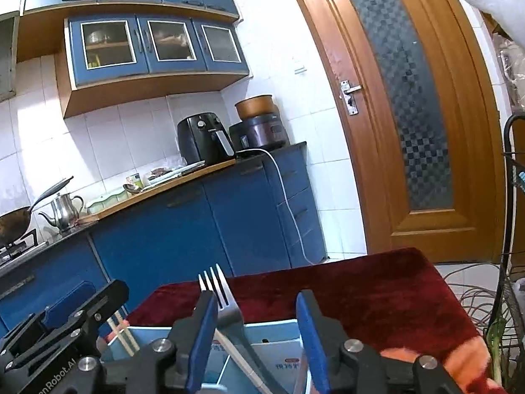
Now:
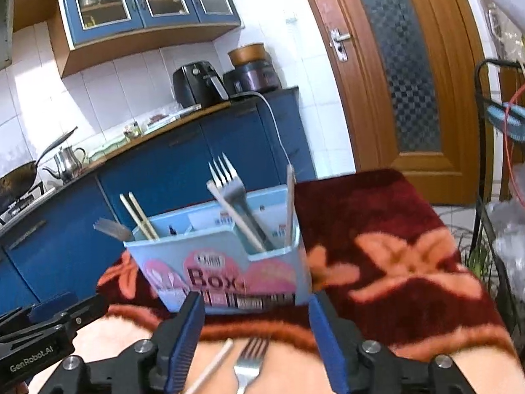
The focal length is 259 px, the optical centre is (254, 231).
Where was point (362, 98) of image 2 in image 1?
[372, 154]
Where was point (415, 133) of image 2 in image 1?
[426, 190]
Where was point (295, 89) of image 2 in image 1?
[303, 144]
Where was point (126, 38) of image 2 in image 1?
[130, 82]
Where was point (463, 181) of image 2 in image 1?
[476, 236]
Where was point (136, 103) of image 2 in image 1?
[139, 152]
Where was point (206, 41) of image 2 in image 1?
[213, 91]
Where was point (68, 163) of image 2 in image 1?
[65, 211]
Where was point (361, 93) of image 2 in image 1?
[371, 149]
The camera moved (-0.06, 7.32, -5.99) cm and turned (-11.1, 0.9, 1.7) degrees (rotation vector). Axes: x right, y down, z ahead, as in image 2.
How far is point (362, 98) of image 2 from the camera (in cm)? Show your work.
In image 1: (372, 154)
Lens distortion: too large to triangulate
Estimated depth ≈ 112.9 cm
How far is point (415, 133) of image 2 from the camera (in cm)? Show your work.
In image 1: (426, 190)
Lens distortion: too large to triangulate
Estimated depth ≈ 108.6 cm
